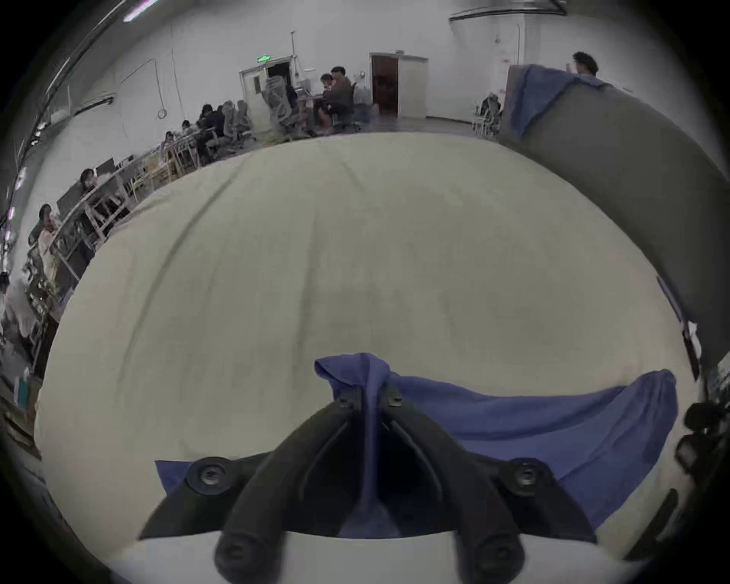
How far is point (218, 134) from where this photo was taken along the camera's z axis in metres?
2.638

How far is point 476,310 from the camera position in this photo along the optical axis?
21.6 centimetres

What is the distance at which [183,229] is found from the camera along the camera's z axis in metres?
0.355

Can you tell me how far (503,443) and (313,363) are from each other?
0.559 ft

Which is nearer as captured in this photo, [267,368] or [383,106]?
[267,368]

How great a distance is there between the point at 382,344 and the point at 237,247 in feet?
0.867

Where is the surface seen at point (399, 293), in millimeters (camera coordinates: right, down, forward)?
(37, 1, 233)

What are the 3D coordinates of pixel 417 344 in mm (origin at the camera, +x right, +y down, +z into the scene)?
(49, 48, 195)

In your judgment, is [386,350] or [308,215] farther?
[308,215]

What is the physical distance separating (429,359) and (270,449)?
15.9cm

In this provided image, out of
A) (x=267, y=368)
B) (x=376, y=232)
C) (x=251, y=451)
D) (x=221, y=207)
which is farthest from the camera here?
(x=221, y=207)

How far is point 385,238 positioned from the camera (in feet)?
0.964

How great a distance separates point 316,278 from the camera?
25.0cm

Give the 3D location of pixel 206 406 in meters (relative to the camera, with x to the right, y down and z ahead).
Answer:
(-0.153, 0.109, 0.153)

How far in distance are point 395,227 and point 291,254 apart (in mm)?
155

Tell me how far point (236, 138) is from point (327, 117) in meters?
1.834

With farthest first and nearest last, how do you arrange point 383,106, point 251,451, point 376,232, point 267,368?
point 383,106 → point 376,232 → point 267,368 → point 251,451

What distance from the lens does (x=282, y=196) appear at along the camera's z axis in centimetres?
39.5

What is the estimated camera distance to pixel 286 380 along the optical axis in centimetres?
17.5

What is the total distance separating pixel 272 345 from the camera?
0.644 feet

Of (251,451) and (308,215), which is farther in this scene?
(308,215)

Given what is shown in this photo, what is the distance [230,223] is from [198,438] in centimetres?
35.6

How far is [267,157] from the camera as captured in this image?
64.1cm
